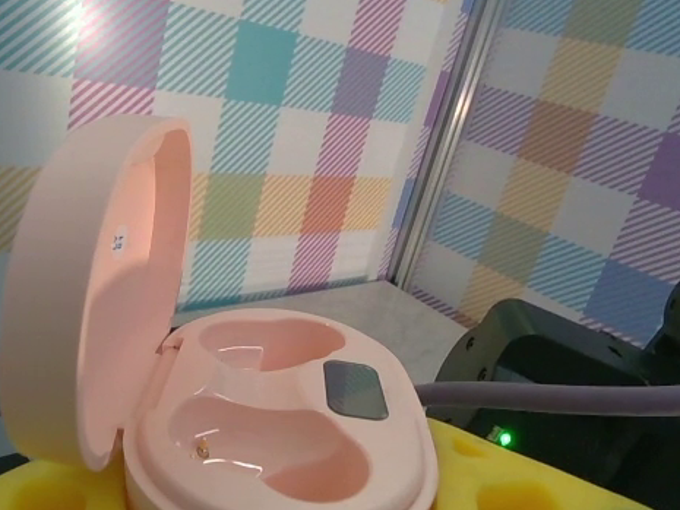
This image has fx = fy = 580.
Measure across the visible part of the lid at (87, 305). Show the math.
Real size: about 4.0 cm
Edge pixels: (56, 461), (125, 116)
Size in the image = sqrt((125 - 56)^2 + (461 - 116)^2) = 352 px
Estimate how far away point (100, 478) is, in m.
0.068
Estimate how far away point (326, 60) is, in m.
0.729
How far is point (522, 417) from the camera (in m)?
0.212
